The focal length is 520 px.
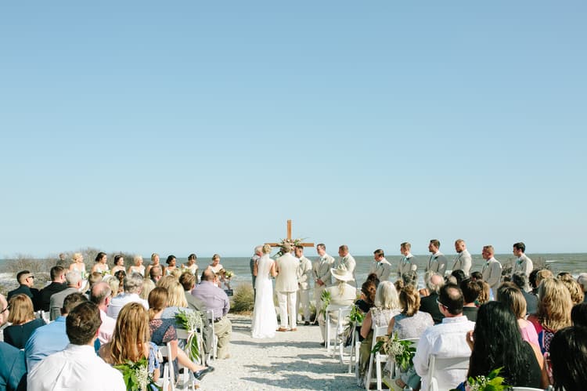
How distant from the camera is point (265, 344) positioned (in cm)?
1095

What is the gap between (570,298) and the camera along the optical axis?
512 centimetres

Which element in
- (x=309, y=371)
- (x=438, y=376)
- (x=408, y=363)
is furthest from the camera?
(x=309, y=371)

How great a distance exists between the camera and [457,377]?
463cm

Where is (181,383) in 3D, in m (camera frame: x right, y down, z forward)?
(-1.53, 2.58, 7.16)

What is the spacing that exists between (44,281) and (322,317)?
58.6ft

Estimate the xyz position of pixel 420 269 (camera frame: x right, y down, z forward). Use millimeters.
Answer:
(14260, 8337, 58344)

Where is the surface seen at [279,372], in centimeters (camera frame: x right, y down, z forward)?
(-23, 284, 835)

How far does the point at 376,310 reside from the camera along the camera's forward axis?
6.93 meters

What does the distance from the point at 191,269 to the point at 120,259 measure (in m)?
2.23

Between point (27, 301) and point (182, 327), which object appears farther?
point (182, 327)

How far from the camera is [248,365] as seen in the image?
8.95m

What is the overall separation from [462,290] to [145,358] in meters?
3.23

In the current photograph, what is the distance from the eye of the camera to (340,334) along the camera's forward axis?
9.29 meters

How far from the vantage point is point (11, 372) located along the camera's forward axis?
13.1ft

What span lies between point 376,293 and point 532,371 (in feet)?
12.2

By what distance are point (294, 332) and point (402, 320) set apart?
663 centimetres

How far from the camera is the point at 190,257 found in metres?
13.3

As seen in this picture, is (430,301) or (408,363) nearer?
(408,363)

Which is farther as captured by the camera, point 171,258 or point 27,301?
point 171,258

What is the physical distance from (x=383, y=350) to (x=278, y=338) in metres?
5.58

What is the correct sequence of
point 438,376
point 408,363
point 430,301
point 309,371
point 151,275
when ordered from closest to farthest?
point 438,376
point 408,363
point 430,301
point 309,371
point 151,275

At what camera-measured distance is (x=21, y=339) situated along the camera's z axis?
516 centimetres
